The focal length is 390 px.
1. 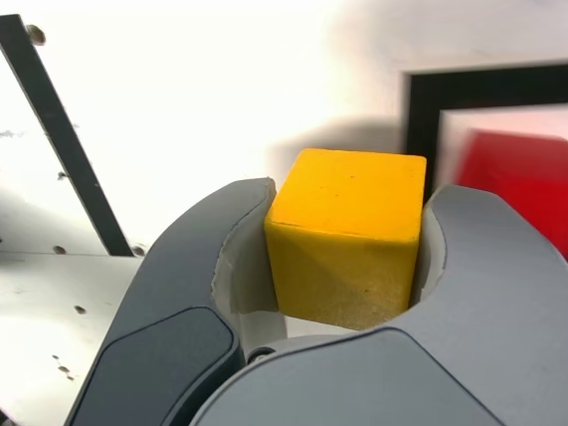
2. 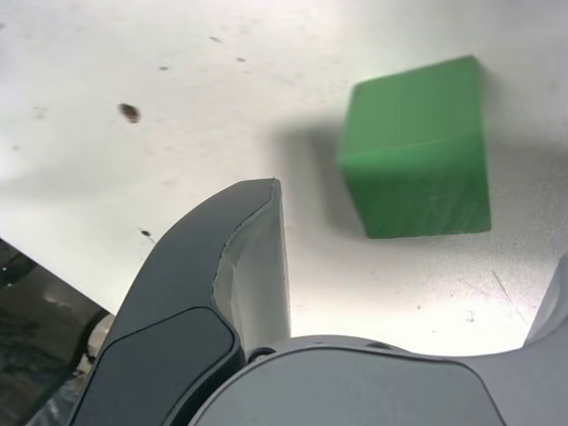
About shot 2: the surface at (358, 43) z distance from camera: 12.7 cm
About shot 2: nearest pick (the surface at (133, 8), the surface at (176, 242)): the surface at (176, 242)
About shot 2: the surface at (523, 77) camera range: 12.3 cm
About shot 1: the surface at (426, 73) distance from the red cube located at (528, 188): 6.1 cm
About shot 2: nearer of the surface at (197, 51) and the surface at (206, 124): the surface at (197, 51)
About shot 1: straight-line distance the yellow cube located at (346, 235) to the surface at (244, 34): 11.2 cm
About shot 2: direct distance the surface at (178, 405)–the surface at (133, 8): 13.3 cm
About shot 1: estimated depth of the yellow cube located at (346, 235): 9.6 cm
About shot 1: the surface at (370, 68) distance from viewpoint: 16.5 cm
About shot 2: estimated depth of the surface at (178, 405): 6.0 cm
